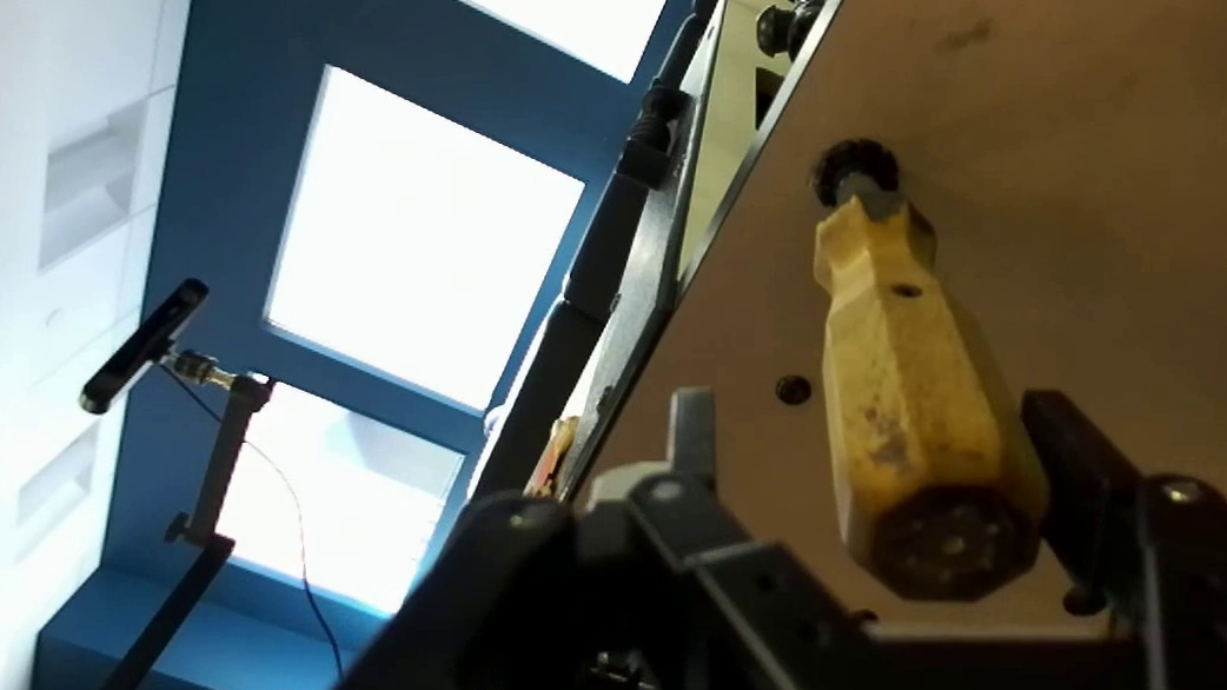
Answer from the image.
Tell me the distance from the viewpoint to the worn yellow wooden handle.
150 millimetres
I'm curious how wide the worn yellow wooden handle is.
34 millimetres
